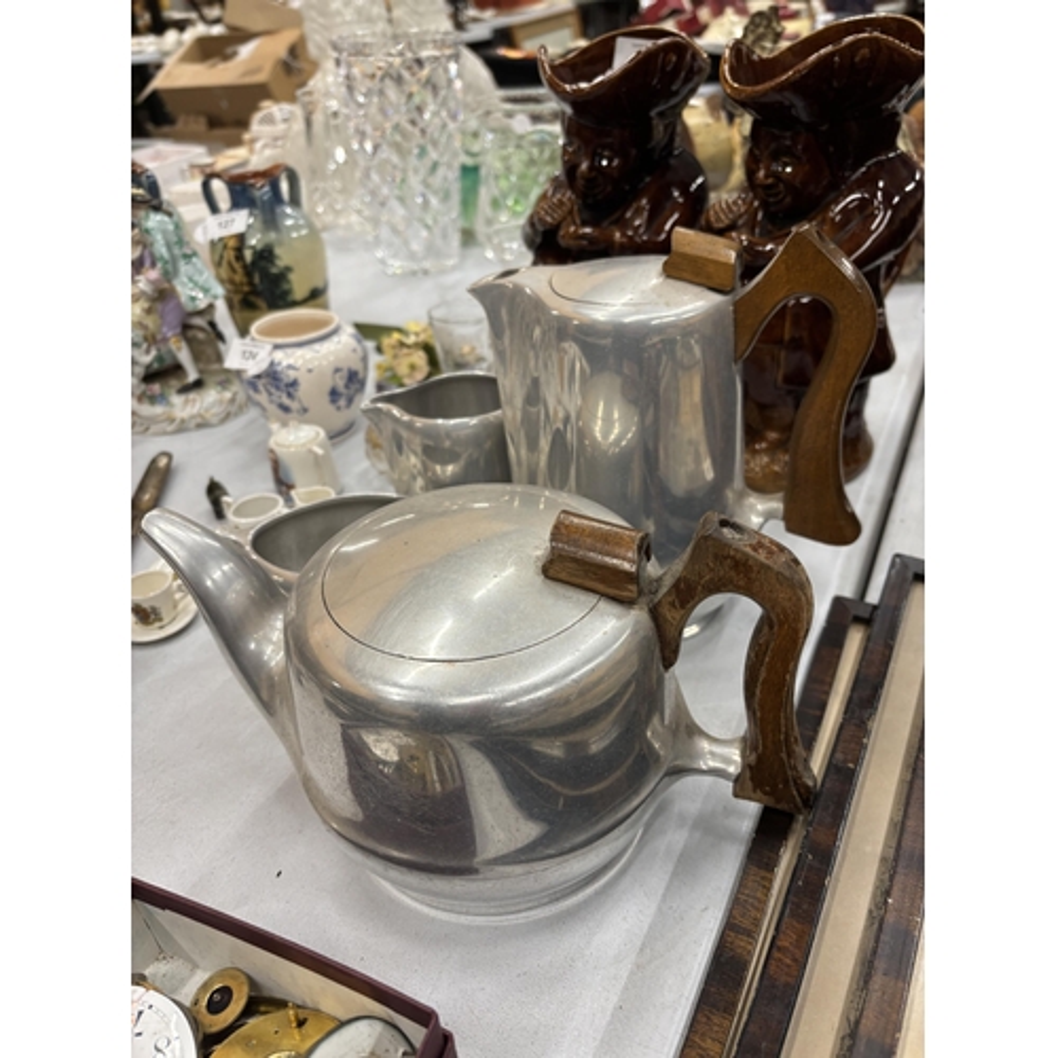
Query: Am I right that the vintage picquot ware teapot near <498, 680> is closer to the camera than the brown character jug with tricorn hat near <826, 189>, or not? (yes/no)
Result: Yes
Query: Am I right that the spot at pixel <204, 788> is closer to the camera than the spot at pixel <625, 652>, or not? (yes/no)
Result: No
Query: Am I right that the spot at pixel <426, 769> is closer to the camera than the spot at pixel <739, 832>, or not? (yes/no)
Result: Yes
